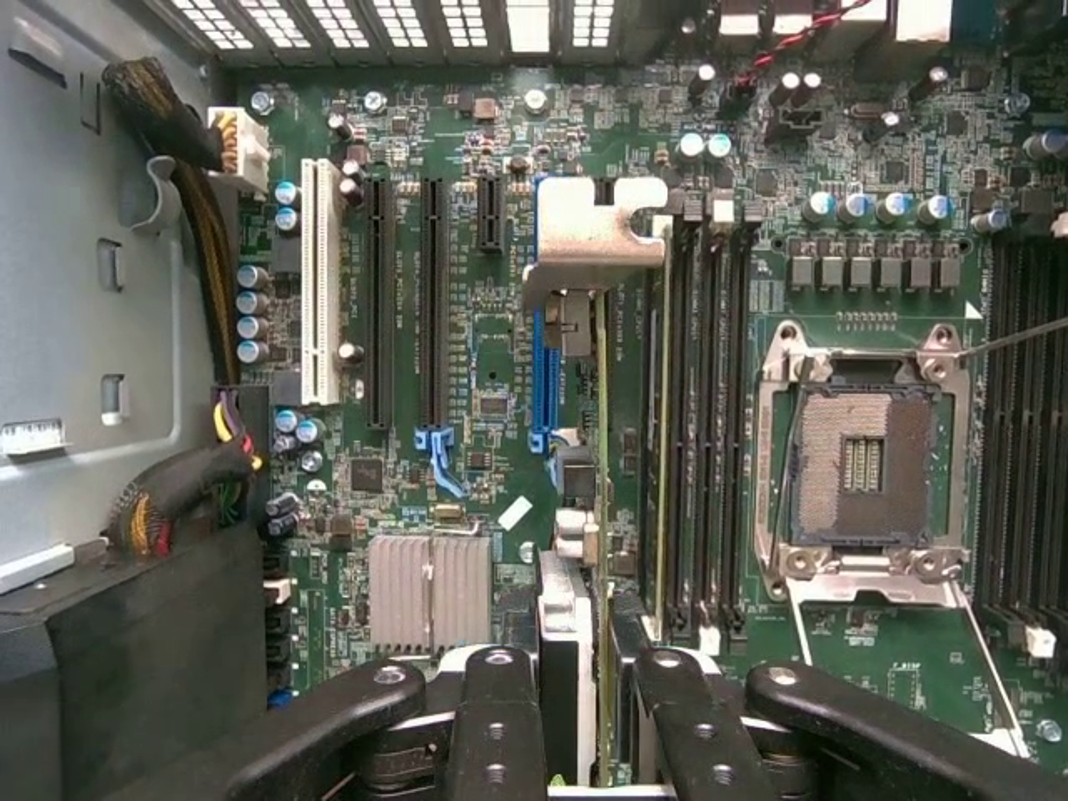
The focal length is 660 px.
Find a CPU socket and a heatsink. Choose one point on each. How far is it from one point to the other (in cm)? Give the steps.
CPU socket: pixel (860, 459), depth ~ 23.8 cm
Heatsink: pixel (431, 588), depth ~ 24.3 cm
Offset in the image plane ~ 16.4 cm
Depth offset = 24.3 - 23.8 = 0.5 cm
Total distance = sqrt(offset in the image plane**2 + depth offset**2) = sqrt(16.4**2 + 0.5**2) = 16.4 cm
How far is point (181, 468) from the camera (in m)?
0.182
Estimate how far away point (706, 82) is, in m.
0.225
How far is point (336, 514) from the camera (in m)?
0.247
